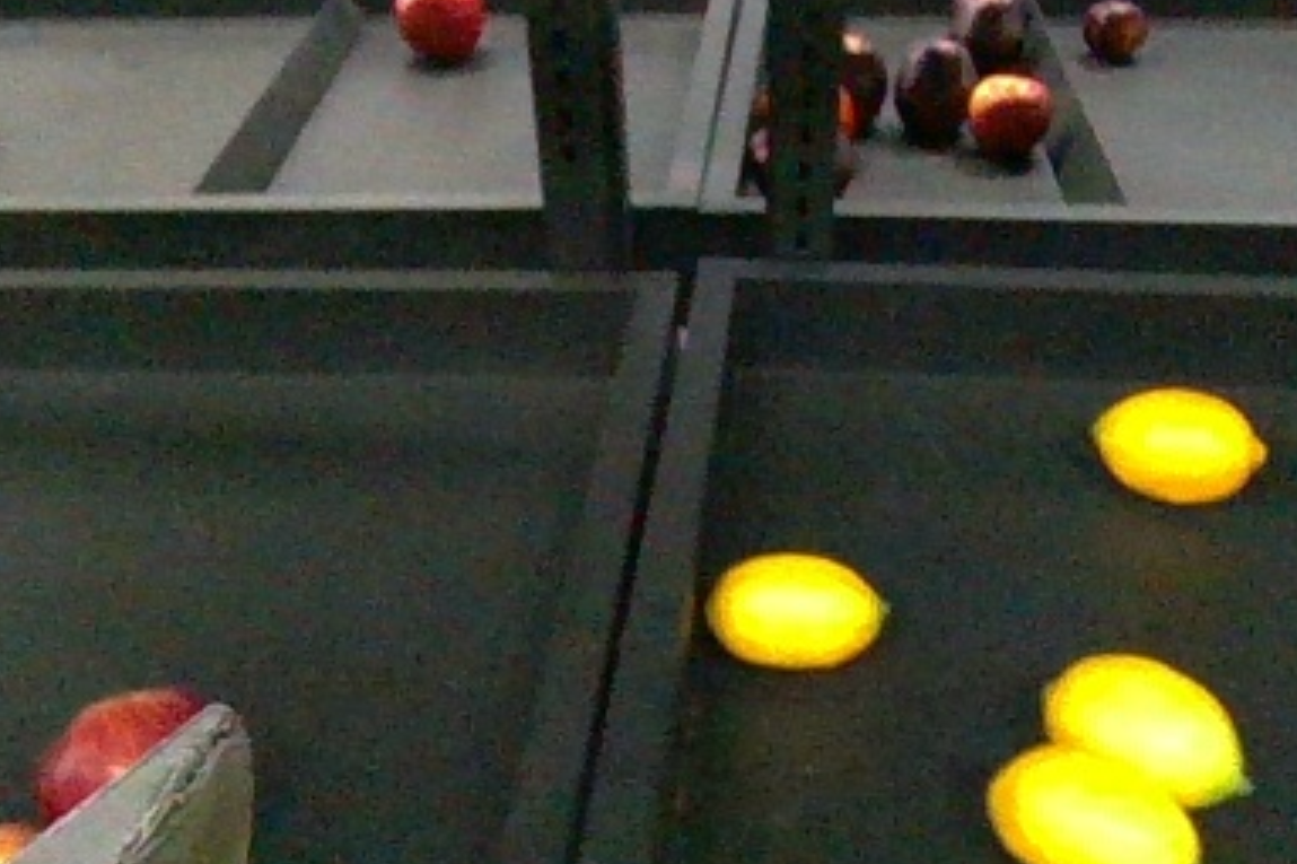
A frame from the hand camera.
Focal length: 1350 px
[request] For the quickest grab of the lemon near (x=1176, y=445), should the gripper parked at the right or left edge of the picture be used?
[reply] Right.
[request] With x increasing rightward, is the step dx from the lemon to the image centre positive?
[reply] No.
